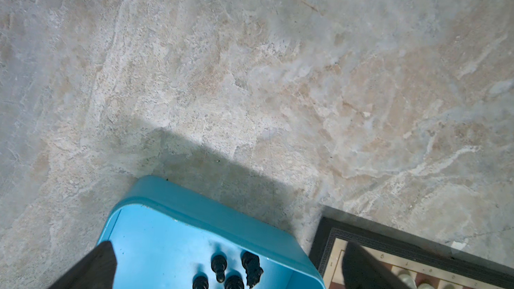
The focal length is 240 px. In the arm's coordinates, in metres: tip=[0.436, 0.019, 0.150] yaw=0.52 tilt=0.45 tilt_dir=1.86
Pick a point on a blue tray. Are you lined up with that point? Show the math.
Blue tray: at (166, 230)
Spot straight below the gripper: (210, 168)
Error right in the image ≈ -0.042 m
Error up in the image ≈ -0.054 m
Image right, in the arm's axes = (cos(yaw), sin(yaw)) = (cos(0.52), sin(0.52)) = (0.868, 0.497)
Image up, in the arm's axes = (-sin(yaw), cos(yaw)) = (-0.497, 0.868)
Move = error right × image right + error up × image up = -0.042 × (0.868, 0.497) + (-0.054) × (-0.497, 0.868) = (-0.010, -0.068) m
Goal = tip + move = (0.436, 0.019) + (-0.010, -0.068) = (0.426, -0.049) m
Distance to move = √((-0.010)² + (-0.068)²) = 0.069 m
Lined up (within 0.02 m)? 0.069 ≥ 0.02, so no
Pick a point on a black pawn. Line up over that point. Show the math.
Black pawn: at (217, 265)
Spot straight below the gripper: (210, 168)
Error right in the image ≈ 0.006 m
Error up in the image ≈ -0.086 m
Image right, in the arm's axes = (cos(yaw), sin(yaw)) = (cos(0.52), sin(0.52)) = (0.868, 0.497)
Image up, in the arm's axes = (-sin(yaw), cos(yaw)) = (-0.497, 0.868)
Move = error right × image right + error up × image up = 0.006 × (0.868, 0.497) + (-0.086) × (-0.497, 0.868) = (0.048, -0.072) m
Goal = tip + move = (0.436, 0.019) + (0.048, -0.072) = (0.484, -0.053) m
Distance to move = √(0.048² + (-0.072)²) = 0.087 m
Lined up already (within 0.02 m)? 0.087 ≥ 0.02, so no
